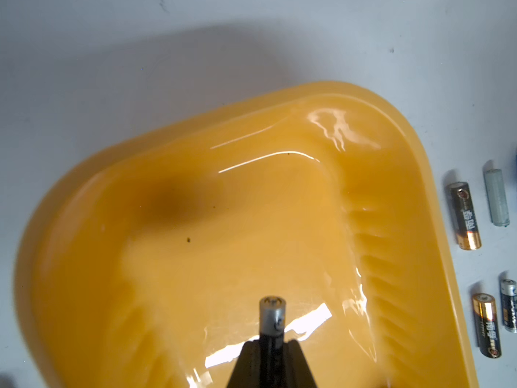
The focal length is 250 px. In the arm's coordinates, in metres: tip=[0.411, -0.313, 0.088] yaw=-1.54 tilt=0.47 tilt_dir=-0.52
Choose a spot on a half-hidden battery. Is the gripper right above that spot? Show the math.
Half-hidden battery: pixel (271, 316)
Going straight down, the gripper lands at: (273, 350)
Error right in the picture: about -0.002 m
Error up in the picture: about 0.017 m
Picture right, in the arm's axes = (cos(yaw), sin(yaw)) = (cos(-1.54), sin(-1.54)) = (0.031, -1.000)
Picture up, in the arm's axes = (-sin(yaw), cos(yaw)) = (1.000, 0.031)
Move = error right * picture right + error up * picture up = -0.002 * (0.031, -1.000) + 0.017 * (1.000, 0.031) = (0.017, 0.003) m
Goal = tip + move = (0.411, -0.313) + (0.017, 0.003) = (0.428, -0.310) m
Length of the move = sqrt(0.017^2 + 0.003^2) = 0.017 m
Lined up (within 0.02 m)? 0.017 < 0.02, so yes
